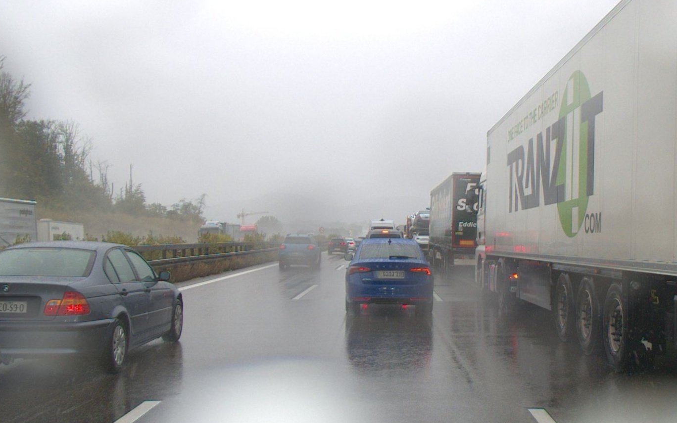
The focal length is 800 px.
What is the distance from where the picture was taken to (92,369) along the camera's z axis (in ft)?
25.8

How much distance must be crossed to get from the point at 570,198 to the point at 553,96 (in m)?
2.10

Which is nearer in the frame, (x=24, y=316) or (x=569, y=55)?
(x=24, y=316)

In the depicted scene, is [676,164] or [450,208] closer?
[676,164]

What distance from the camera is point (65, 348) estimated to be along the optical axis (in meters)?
7.83

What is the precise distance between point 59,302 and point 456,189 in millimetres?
24265

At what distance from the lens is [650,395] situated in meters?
6.01

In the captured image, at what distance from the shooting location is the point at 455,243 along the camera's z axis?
3058cm

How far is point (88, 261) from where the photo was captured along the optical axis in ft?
26.0

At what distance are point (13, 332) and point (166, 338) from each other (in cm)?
345

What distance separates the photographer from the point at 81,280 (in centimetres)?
795

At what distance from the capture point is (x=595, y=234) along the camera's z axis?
969 cm

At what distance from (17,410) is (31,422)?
0.54 feet

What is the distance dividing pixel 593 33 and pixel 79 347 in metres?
6.96

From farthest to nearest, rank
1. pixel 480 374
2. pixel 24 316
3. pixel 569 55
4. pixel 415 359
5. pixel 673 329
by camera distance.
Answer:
1. pixel 480 374
2. pixel 415 359
3. pixel 569 55
4. pixel 24 316
5. pixel 673 329

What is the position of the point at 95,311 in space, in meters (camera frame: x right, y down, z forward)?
(-2.37, 0.94, 8.00)

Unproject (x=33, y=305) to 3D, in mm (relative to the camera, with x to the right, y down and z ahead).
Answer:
(-2874, 858, 7794)

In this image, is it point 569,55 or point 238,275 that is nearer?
point 569,55

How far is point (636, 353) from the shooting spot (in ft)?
19.6

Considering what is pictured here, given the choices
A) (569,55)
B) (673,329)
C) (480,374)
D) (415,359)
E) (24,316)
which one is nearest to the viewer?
(673,329)

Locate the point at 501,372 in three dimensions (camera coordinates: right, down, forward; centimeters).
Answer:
(624, 589, 3020)

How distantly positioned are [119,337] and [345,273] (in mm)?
6566

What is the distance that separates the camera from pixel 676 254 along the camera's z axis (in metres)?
6.12
